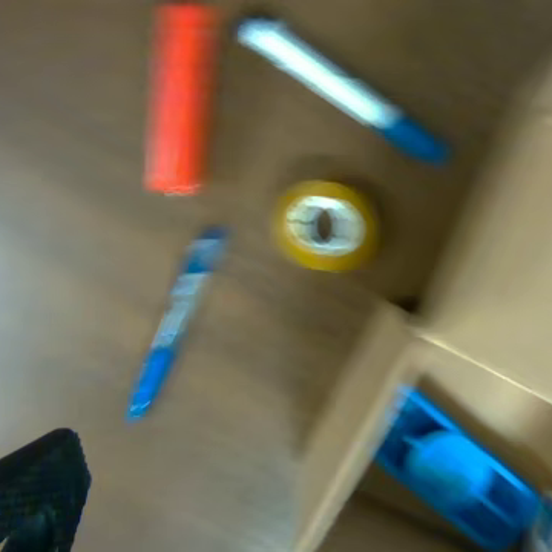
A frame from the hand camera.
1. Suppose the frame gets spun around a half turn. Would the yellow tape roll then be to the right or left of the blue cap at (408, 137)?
Right.
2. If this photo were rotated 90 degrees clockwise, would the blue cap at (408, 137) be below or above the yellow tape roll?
Below.
